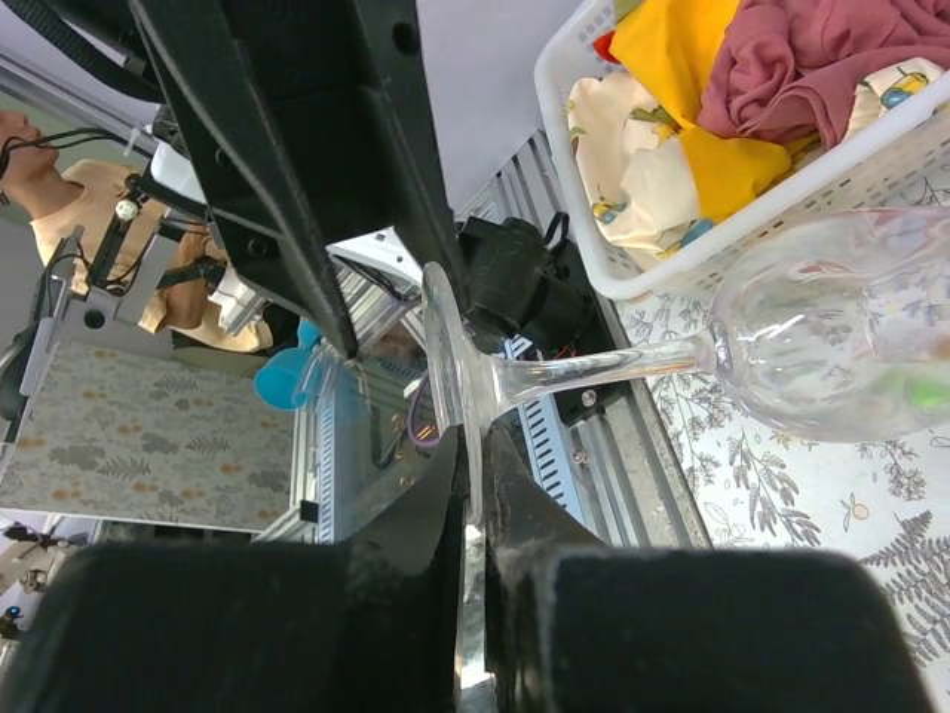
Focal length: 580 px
Tell me how far the end effector's fingertips are from the red cloth at <793, 58>. Tell me briefly. -> About 13.4 inches.
